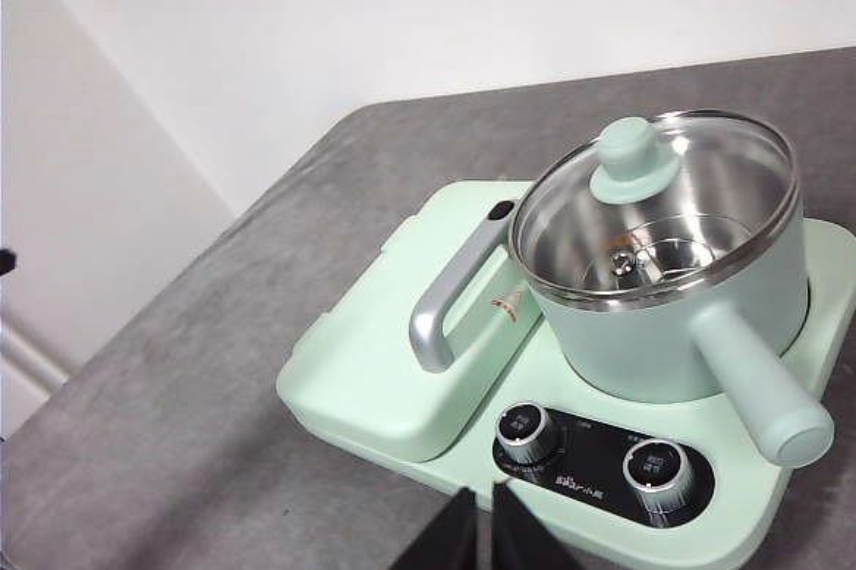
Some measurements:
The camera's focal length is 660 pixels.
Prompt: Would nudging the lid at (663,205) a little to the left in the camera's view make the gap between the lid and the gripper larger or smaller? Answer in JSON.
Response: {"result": "smaller"}

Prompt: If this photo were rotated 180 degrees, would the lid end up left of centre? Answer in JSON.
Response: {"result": "yes"}

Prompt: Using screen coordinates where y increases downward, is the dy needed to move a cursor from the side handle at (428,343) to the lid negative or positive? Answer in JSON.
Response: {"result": "negative"}

